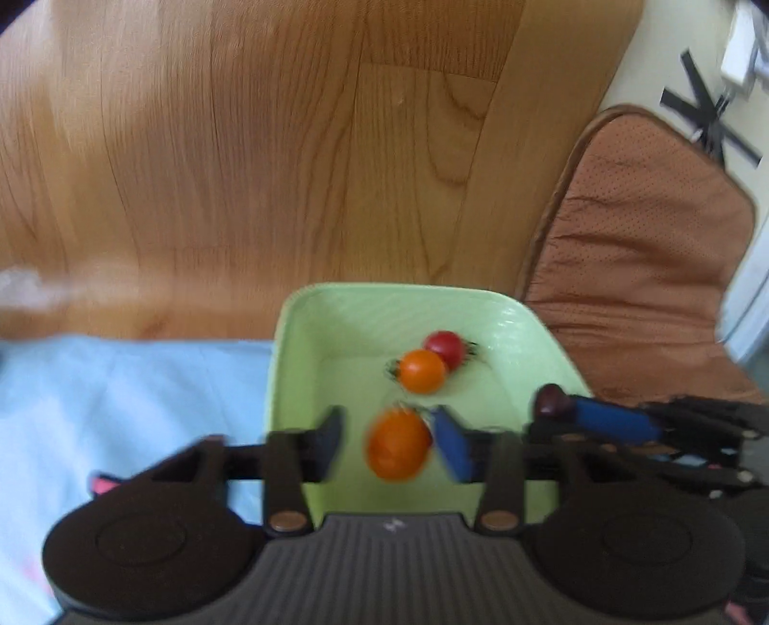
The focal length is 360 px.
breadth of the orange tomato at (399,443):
26 millimeters
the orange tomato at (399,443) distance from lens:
138 millimeters
